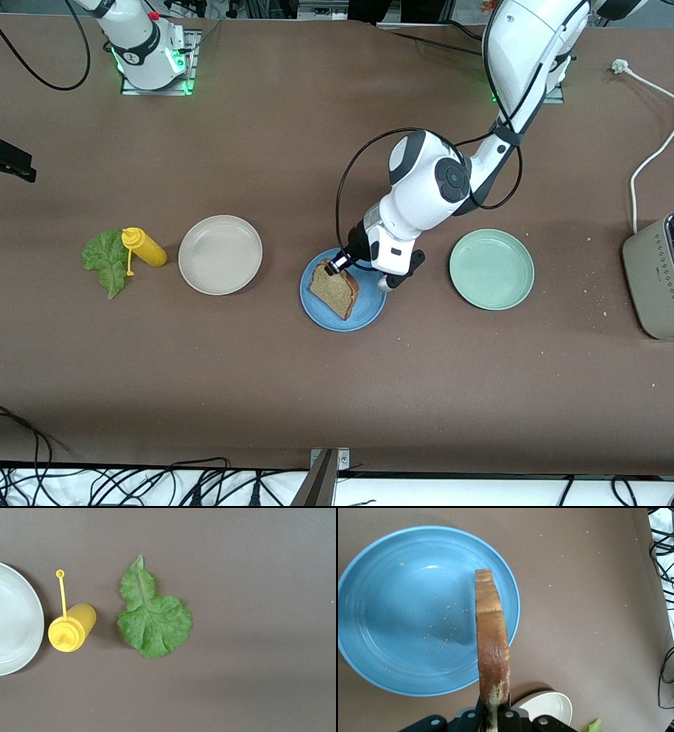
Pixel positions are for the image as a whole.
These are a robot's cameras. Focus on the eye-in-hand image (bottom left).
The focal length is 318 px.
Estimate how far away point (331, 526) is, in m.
0.501
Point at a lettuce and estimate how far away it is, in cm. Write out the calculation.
Position in the image: (150, 615)
Edges: (120, 583), (175, 647)
Apparent span = √((175 - 120)² + (647 - 583)²) = 84 px
Actual span ≈ 14.5 cm
Depth = focal length · actual span / apparent span = 318 · 14.5 / 84 = 54.9 cm
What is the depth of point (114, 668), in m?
0.568
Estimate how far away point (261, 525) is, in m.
0.503
